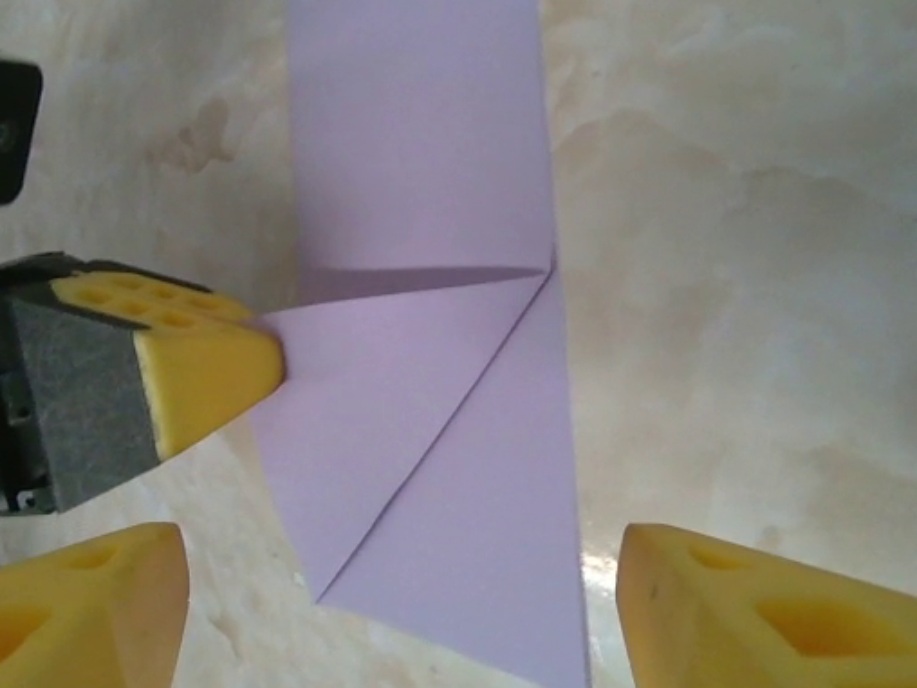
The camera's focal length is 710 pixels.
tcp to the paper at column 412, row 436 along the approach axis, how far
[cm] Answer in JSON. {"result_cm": 8.8}
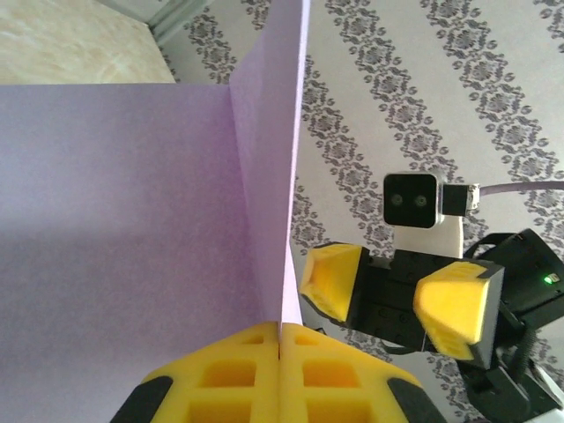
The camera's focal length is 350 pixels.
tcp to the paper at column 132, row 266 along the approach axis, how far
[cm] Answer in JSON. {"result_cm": 2.6}
